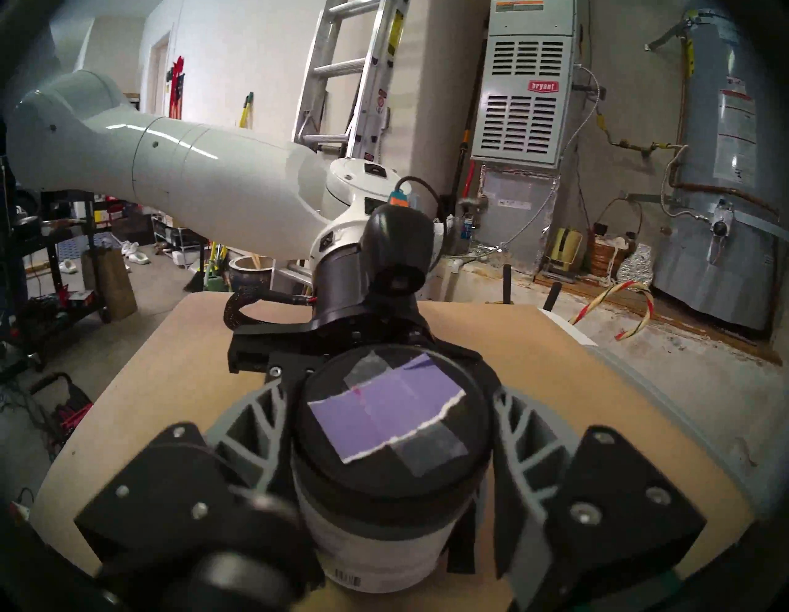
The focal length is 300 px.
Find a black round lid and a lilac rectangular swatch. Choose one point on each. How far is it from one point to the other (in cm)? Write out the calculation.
Black round lid: at (379, 474), depth ≈ 7.6 cm
Lilac rectangular swatch: at (412, 396), depth ≈ 9.7 cm
Difference across the image ≈ 1.8 cm
Depth difference = 9.7 - 7.6 = 2.1 cm
Distance = √(difference across the image² + depth difference²) = √(1.8² + 2.1²) = 2.8 cm
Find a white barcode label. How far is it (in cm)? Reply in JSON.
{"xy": [346, 579], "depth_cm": 10.2}
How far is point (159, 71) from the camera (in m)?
2.936
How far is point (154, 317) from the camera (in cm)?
176.0
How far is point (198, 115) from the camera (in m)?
2.381
